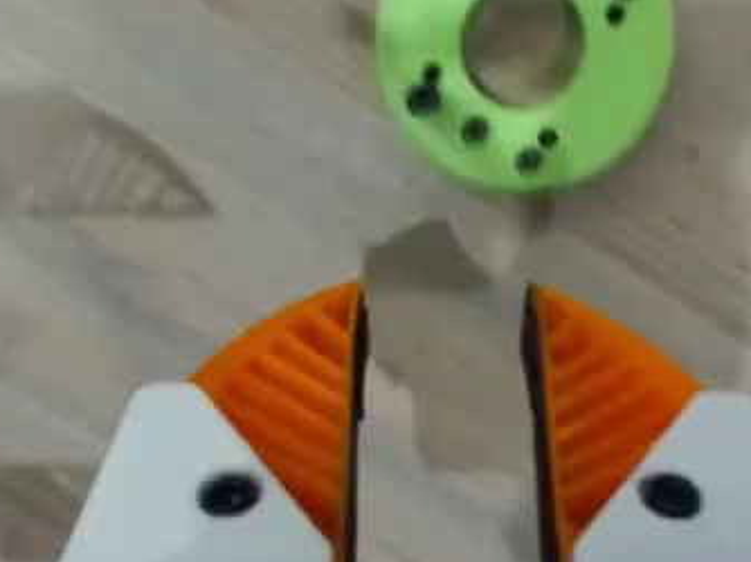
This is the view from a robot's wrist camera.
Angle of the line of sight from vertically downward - 18 deg
